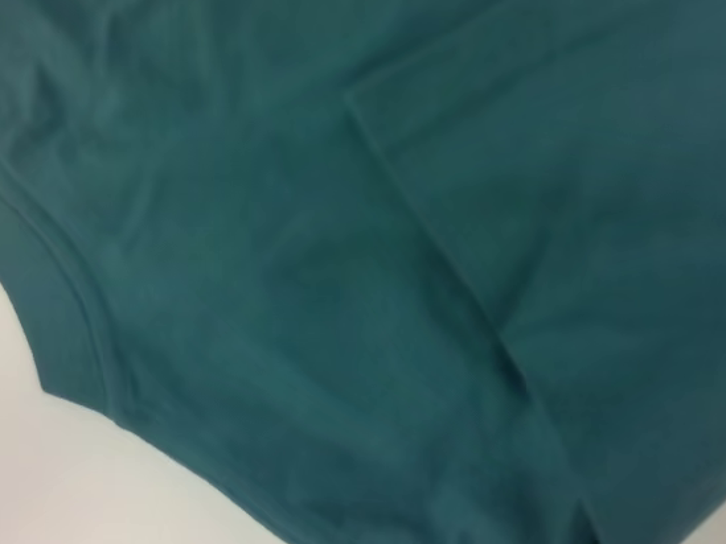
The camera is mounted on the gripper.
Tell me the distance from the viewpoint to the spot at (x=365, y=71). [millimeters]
Roughly 241 mm

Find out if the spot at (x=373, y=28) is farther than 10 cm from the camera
Yes

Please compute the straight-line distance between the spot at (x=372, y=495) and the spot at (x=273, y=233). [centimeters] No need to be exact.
Roughly 8 cm

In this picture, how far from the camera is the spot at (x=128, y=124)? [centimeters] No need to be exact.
Roughly 25 cm

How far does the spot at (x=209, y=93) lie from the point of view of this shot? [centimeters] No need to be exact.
Roughly 25 cm

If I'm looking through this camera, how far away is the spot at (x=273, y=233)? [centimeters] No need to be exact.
Roughly 24 cm

